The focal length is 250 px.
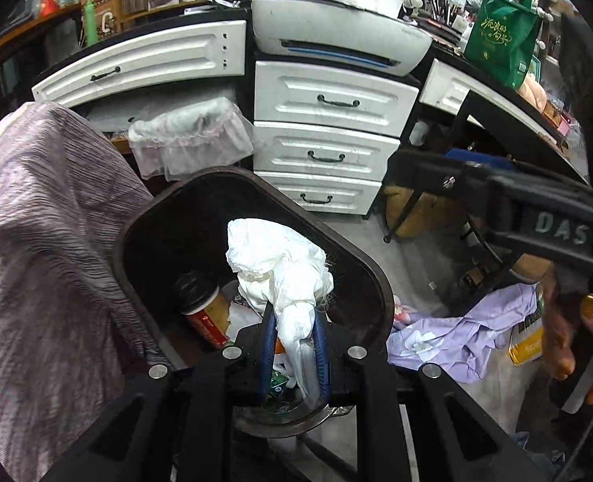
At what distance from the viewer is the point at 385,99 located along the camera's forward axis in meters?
0.548

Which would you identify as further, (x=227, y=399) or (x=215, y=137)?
(x=215, y=137)

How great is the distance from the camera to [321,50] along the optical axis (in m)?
0.435

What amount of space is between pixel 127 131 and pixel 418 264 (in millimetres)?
1193

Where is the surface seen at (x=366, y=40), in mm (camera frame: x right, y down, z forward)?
(155, -445, 388)

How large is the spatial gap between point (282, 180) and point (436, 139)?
27.01 inches

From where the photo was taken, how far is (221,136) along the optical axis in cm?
59.4

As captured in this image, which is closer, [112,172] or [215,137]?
[112,172]

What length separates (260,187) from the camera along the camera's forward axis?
11.70 inches

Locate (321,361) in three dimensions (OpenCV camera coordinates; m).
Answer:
(0.009, 0.042, 0.077)

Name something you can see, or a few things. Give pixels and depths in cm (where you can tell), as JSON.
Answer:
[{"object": "open dark brown trash bin", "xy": [358, 264], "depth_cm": 25.8}, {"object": "printer", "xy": [334, 45], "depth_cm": 41.7}, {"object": "crumpled white tissue wad", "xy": [279, 272], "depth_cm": 11.7}, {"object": "purple-grey cloth-covered table", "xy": [44, 232]}]

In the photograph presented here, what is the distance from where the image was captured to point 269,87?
0.526 meters

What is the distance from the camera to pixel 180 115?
539mm

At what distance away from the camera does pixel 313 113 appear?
1.953 feet

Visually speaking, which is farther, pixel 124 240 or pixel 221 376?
pixel 124 240

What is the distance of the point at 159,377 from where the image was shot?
6.2 centimetres

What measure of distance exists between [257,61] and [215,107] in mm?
161

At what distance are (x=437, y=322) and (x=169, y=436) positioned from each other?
76.2 cm
